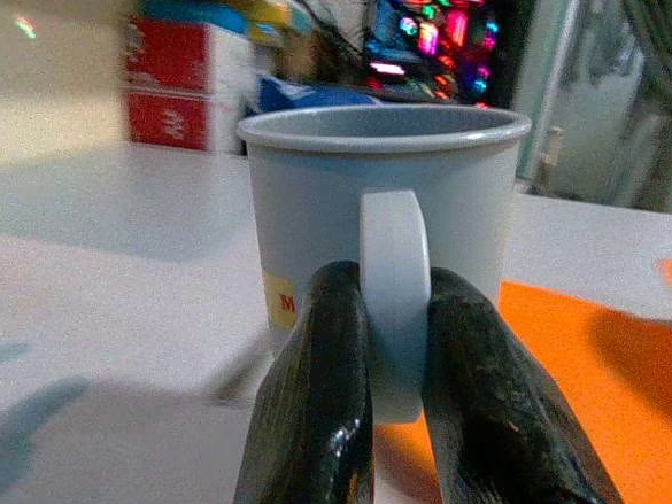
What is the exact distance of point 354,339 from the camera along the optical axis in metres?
0.068

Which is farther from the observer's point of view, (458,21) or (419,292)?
(458,21)

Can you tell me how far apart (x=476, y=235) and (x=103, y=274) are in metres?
0.288

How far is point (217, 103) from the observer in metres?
0.803

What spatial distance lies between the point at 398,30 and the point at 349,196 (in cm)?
125.3

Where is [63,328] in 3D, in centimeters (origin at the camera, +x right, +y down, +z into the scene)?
(-15.2, 4.3, 26.4)

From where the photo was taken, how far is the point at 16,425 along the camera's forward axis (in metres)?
0.194

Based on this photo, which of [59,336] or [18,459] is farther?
[59,336]

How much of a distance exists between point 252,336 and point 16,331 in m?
0.126

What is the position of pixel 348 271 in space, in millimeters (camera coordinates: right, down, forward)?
(2, 4, 90)

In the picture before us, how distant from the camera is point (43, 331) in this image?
0.260 meters

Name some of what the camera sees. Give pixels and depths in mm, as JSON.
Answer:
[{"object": "mug", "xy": [383, 224], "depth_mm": 88}]

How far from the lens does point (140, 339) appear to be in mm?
262

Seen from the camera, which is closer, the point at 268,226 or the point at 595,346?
the point at 268,226

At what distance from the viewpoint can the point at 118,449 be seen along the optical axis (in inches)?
7.36

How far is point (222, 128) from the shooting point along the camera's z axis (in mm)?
829

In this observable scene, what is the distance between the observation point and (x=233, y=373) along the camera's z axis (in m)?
0.241

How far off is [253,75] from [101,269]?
69.6 centimetres
